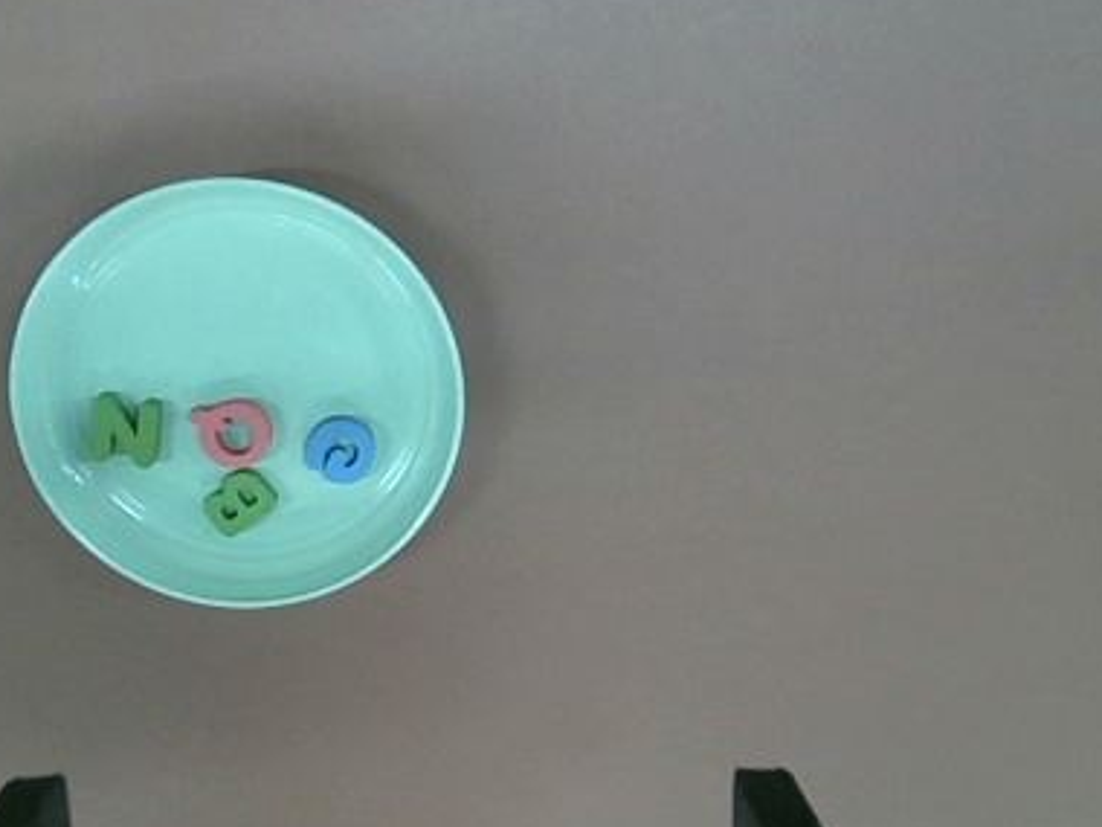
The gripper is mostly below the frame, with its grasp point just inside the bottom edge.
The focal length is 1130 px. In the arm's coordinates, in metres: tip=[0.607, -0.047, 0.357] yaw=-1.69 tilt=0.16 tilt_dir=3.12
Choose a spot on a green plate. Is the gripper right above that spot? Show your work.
Green plate: pixel (210, 291)
Where the gripper would land: (430, 308)
Offset right in the picture ≈ -0.099 m
Offset up in the picture ≈ 0.004 m
Picture right, in the arm's axes = (cos(yaw), sin(yaw)) = (cos(-1.69), sin(-1.69)) = (-0.119, -0.993)
Picture up, in the arm's axes = (-sin(yaw), cos(yaw)) = (0.993, -0.119)
Move = offset right × picture right + offset up × picture up = -0.099 × (-0.119, -0.993) + 0.004 × (0.993, -0.119) = (0.016, 0.098) m
Target = tip + move = (0.607, -0.047) + (0.016, 0.098) = (0.623, 0.051) m
Distance to move = √(0.016² + 0.098²) = 0.099 m
Lined up (within 0.02 m)? 0.099 ≥ 0.02, so no
